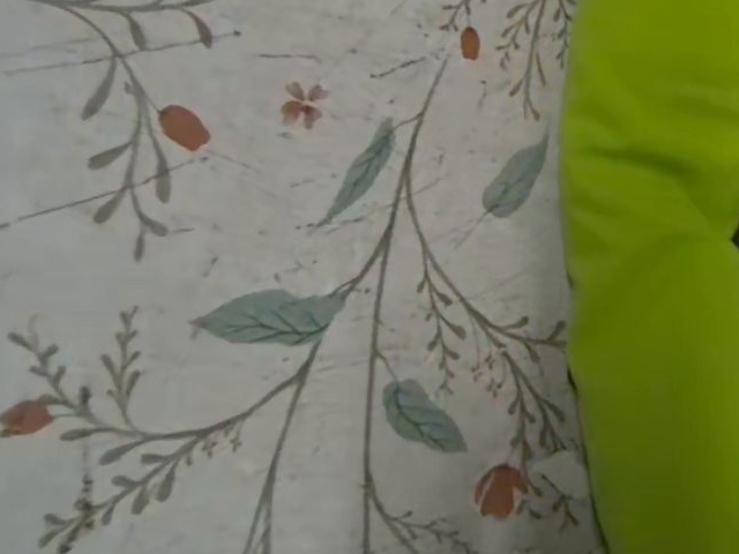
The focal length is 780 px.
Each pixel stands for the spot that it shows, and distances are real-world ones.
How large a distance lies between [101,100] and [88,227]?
1.03 inches

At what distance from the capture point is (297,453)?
198 millimetres

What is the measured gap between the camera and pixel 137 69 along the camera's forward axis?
0.195 metres

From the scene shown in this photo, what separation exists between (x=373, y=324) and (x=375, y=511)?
41mm

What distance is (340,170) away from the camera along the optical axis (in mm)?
202

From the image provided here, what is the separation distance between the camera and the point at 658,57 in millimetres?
163

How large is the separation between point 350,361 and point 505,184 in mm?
57

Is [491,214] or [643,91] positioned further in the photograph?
[491,214]

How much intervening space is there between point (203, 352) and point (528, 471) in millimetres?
83

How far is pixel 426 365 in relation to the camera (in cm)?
20.4

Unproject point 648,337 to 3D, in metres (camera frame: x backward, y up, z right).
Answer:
(-0.170, -0.014, 0.062)

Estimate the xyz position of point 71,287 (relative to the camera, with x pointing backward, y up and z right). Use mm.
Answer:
(-192, -1, -59)

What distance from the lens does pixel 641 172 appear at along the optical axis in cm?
17.2

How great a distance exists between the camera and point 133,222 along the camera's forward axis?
19.5cm

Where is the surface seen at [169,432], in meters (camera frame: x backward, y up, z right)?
(-0.195, -0.030, -0.040)

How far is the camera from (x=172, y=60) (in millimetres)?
197

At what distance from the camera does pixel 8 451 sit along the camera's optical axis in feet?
0.623

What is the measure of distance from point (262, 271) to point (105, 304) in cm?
3.1

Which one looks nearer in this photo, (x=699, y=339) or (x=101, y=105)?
(x=699, y=339)

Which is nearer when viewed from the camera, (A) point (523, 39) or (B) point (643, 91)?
(B) point (643, 91)

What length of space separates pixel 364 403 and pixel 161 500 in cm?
4.5
